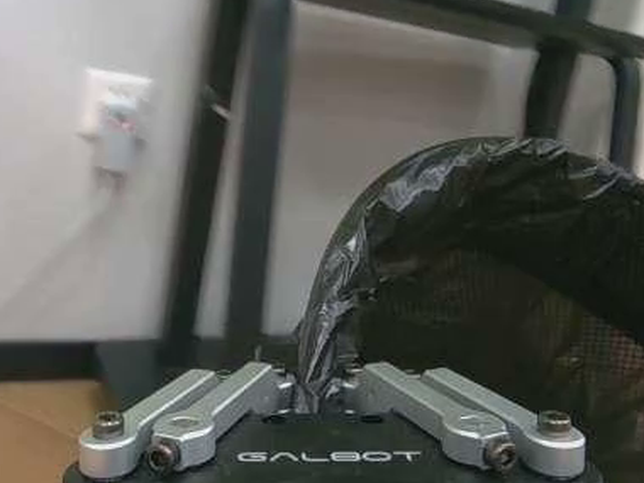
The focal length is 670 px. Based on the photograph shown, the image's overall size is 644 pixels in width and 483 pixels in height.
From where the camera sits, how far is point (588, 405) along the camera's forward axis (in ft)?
0.958

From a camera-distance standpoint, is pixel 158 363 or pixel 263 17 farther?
pixel 158 363

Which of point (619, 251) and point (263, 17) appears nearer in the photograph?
point (619, 251)

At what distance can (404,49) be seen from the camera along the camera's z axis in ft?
3.265

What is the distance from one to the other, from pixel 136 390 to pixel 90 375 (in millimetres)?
193

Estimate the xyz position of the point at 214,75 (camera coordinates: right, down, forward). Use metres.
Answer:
(-0.122, -0.187, 0.738)

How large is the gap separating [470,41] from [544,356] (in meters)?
0.842

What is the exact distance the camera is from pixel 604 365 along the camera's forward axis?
29.3cm

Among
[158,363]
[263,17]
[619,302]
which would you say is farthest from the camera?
[158,363]

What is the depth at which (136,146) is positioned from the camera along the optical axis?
86.7 cm

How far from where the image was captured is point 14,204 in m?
0.828

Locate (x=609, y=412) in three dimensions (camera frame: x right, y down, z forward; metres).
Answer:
(0.119, 0.071, 0.290)

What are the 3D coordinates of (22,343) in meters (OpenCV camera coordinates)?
(-0.408, 0.139, 0.889)

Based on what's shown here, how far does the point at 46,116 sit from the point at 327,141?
39.9 centimetres

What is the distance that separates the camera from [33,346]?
2.942 feet

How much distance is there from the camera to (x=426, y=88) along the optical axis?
40.71 inches

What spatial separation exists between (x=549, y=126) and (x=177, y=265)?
23.14 inches

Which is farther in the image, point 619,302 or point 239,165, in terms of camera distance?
point 239,165

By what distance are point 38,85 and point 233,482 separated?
0.778 metres

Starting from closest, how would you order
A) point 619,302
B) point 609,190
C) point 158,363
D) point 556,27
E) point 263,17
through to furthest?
point 609,190
point 619,302
point 263,17
point 556,27
point 158,363

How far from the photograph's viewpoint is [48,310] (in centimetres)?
89.4

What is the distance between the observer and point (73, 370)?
0.931 metres
